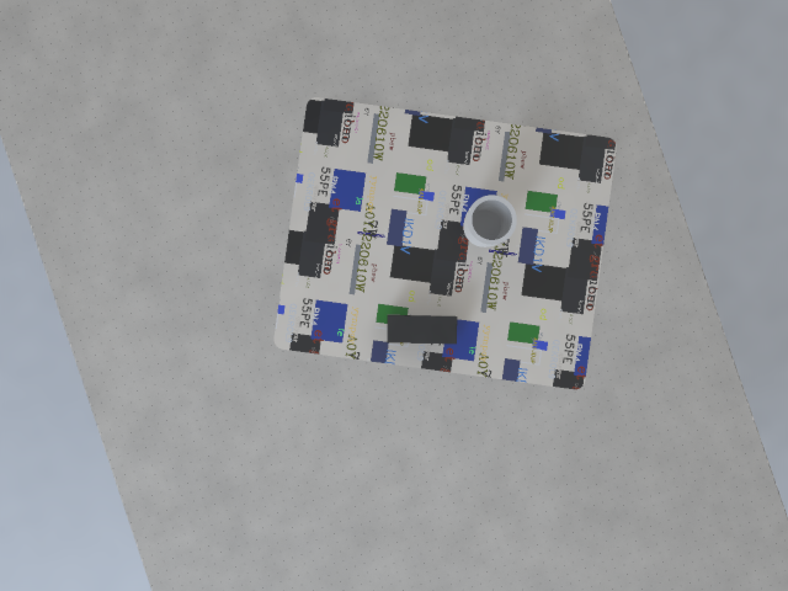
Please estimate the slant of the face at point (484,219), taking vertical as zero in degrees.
90°.
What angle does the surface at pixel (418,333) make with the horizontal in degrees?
0°.
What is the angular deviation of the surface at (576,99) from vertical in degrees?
90°.
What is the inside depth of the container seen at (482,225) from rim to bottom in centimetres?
5.9 centimetres.
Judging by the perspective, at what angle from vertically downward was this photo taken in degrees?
1°.
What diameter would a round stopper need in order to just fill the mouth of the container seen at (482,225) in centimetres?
4.3 centimetres.
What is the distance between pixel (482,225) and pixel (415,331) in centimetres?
14.5 centimetres.
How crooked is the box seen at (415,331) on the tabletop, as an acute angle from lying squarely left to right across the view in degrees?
1°.
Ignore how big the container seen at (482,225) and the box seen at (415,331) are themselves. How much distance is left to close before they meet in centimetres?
8.2 centimetres.
